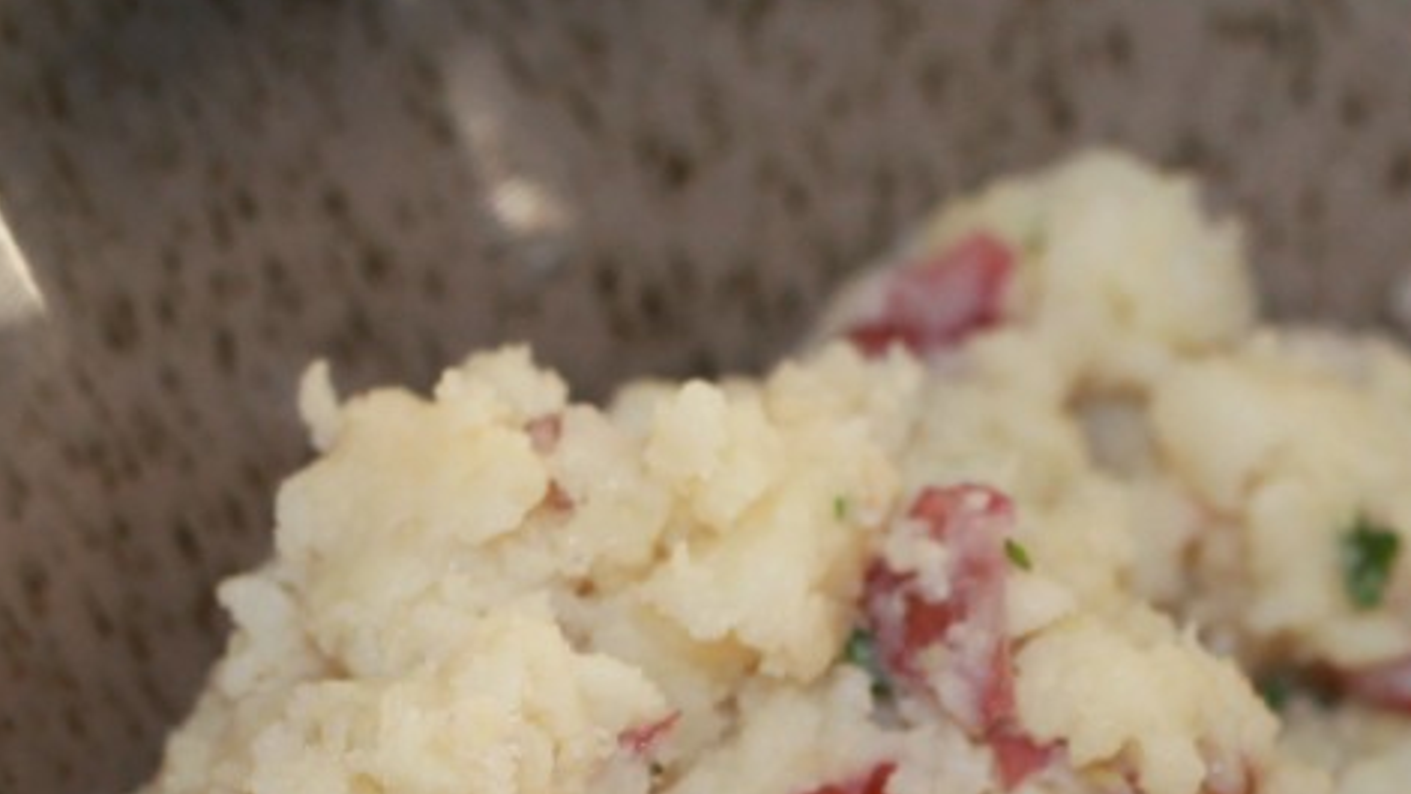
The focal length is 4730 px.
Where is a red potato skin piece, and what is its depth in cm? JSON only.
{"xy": [957, 627], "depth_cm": 27.7}
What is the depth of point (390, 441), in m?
0.275
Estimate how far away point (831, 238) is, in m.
0.314
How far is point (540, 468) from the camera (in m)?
0.273
